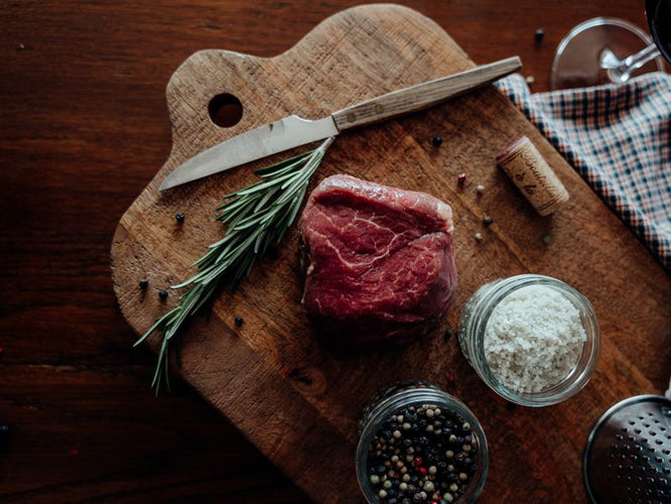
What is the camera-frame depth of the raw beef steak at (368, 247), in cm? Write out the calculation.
Edges: (352, 176), (352, 342)
Physical span across the line of sight ~ 8.9 cm
Span in the image = 342 - 176 = 166 px
Focal length ~ 800 px
Depth = focal length * physical span / span in the image = 800 * 8.9 / 166 = 42.9 cm
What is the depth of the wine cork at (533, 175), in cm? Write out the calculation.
Edges: (508, 146), (558, 209)
Physical span across the line of sight ~ 4.6 cm
Span in the image = sqrt((558 - 508)**2 + (209 - 146)**2) = 80 px
Depth = focal length * physical span / span in the image = 800 * 4.6 / 80 = 46.0 cm
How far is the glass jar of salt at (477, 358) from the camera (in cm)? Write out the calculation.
Edges: (458, 341), (600, 341)
Physical span across the line of sight ~ 7.6 cm
Span in the image = 600 - 458 = 142 px
Depth = focal length * physical span / span in the image = 800 * 7.6 / 142 = 42.8 cm
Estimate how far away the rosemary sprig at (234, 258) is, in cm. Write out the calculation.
Edges: (334, 138), (156, 366)
Physical span across the line of sight ~ 16.3 cm
Span in the image = sqrt((334 - 156)**2 + (366 - 138)**2) = 289 px
Depth = focal length * physical span / span in the image = 800 * 16.3 / 289 = 45.1 cm
